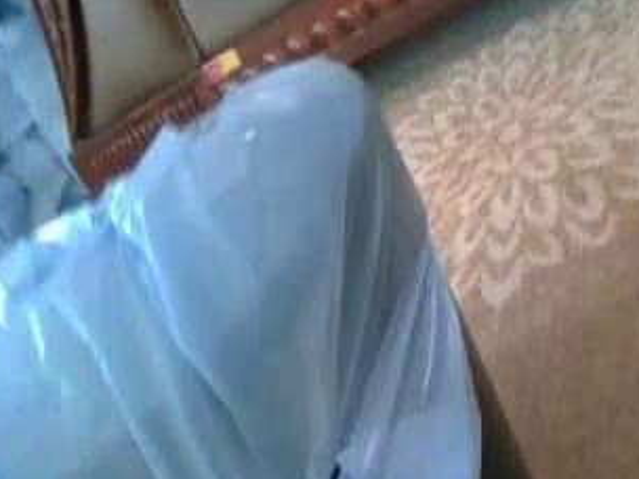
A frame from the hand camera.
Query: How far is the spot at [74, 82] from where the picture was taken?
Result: 108.9 cm
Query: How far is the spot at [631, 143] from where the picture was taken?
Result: 63.1 cm
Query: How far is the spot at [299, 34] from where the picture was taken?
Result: 96.3 cm
